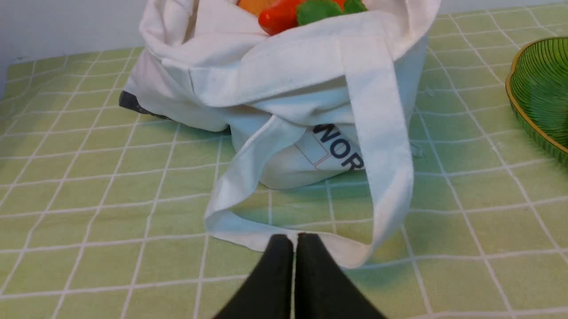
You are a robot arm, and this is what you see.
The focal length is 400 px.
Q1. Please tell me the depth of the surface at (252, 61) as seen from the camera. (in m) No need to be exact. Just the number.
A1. 0.22

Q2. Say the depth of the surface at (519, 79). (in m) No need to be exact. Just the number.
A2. 0.35

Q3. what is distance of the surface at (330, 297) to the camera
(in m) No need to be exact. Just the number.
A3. 0.08

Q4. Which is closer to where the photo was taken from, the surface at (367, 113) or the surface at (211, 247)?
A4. surface at (367, 113)

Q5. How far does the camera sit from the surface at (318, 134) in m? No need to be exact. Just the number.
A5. 0.25

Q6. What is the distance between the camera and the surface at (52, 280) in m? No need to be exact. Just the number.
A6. 0.27

